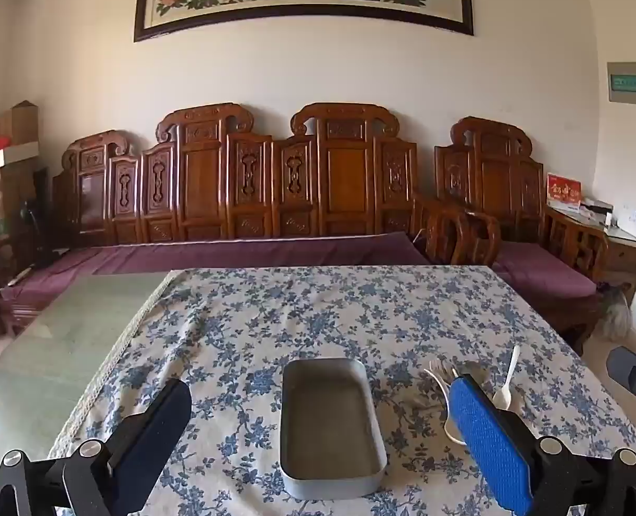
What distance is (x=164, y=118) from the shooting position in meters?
1.430

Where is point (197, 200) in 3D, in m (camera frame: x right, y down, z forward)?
(-0.603, -0.297, 1.519)

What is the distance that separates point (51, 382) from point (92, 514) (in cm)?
65.4

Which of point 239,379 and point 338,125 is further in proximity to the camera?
point 338,125

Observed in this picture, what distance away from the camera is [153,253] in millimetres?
1376

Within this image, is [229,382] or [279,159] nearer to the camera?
[229,382]

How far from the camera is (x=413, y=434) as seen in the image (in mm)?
392

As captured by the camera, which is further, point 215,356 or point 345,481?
point 215,356

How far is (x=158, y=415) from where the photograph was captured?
3.32 inches

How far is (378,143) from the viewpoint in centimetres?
148.3

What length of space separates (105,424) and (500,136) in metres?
1.949

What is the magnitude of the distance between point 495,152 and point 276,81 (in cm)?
119.1

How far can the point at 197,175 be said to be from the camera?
1501 millimetres

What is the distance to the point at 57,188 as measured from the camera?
1.470 metres

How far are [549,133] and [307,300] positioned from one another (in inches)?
71.06

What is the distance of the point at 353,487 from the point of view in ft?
0.947

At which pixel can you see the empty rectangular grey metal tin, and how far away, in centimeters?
[333,426], 40.9 centimeters

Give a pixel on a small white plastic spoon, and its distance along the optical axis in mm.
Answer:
(507, 380), 453 mm

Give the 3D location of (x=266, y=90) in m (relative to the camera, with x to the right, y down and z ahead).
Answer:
(-0.256, -0.841, 1.441)
